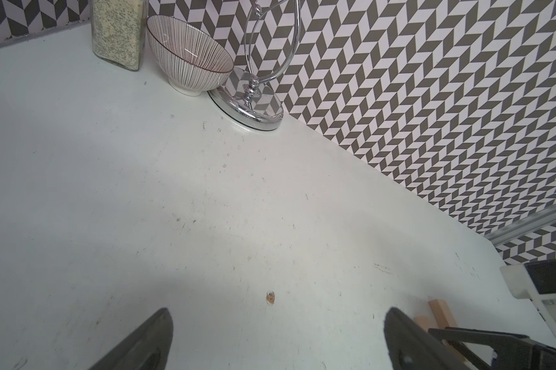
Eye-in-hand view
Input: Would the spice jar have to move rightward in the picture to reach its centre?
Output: Yes.
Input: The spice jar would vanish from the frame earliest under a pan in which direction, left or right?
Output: Right.
